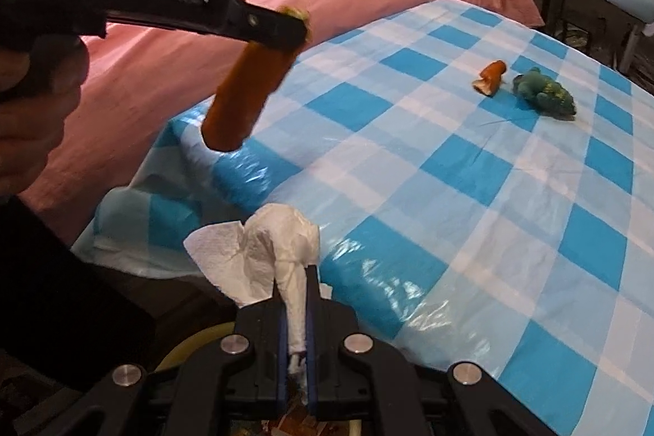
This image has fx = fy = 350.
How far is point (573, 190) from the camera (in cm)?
19.9
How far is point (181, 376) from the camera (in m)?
0.066
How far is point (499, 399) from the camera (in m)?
0.056
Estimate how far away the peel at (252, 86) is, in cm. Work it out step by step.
True size ≈ 2.5 cm
Opposite edges: (229, 72), (268, 97)
Size in the image = sqrt((268 - 229)^2 + (97 - 72)^2) = 46 px
Depth = focal length * true size / size in the image = 350 * 2.5 / 46 = 19.0 cm
